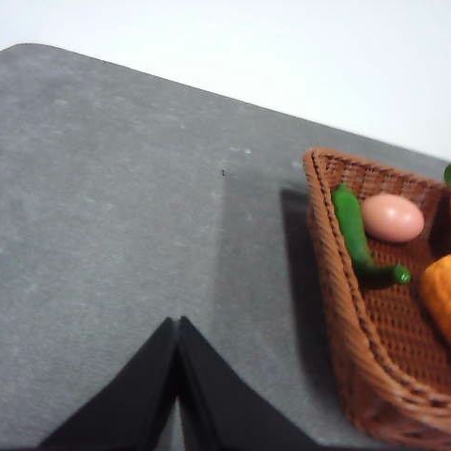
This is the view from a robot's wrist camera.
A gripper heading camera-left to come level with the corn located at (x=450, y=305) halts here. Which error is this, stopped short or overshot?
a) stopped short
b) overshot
b
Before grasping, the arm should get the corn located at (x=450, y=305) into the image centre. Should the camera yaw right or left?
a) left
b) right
b
